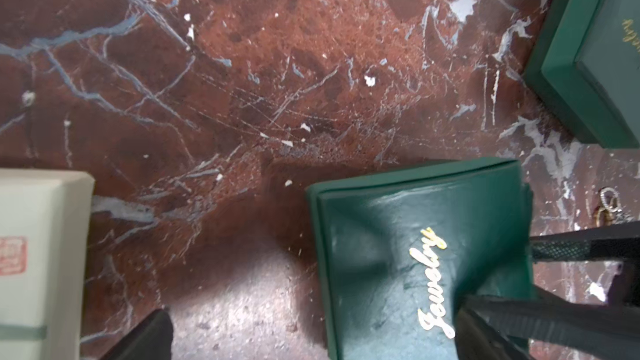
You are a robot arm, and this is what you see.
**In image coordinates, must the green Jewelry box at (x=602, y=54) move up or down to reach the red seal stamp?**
Down

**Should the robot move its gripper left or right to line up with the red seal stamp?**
Left

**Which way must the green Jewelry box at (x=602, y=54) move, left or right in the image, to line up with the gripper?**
Left

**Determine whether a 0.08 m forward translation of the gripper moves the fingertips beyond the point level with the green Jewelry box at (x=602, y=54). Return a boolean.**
False

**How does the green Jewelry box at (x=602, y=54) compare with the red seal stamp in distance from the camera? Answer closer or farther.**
Farther

